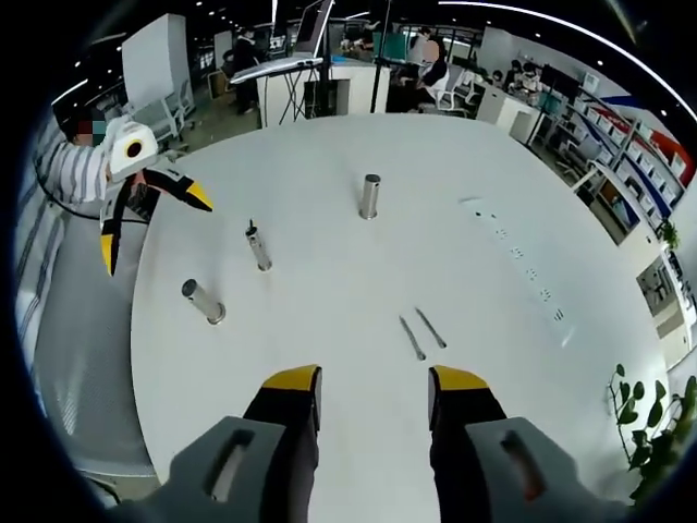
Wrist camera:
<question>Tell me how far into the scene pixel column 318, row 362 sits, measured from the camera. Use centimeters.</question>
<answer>Somewhere near 21.0 centimetres.</answer>
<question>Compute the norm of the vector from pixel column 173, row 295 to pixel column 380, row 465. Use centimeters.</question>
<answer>Close to 31.3 centimetres.</answer>
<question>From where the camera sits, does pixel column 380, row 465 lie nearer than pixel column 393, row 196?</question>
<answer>Yes</answer>
